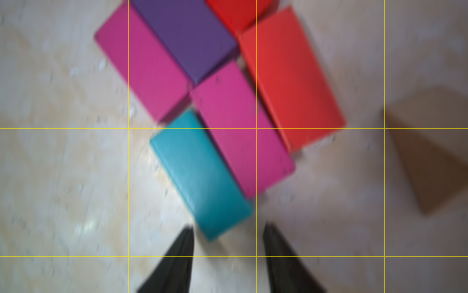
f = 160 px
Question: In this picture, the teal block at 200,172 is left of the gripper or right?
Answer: left

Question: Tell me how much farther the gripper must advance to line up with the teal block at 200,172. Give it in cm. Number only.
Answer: 0.7

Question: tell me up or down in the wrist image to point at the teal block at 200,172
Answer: up

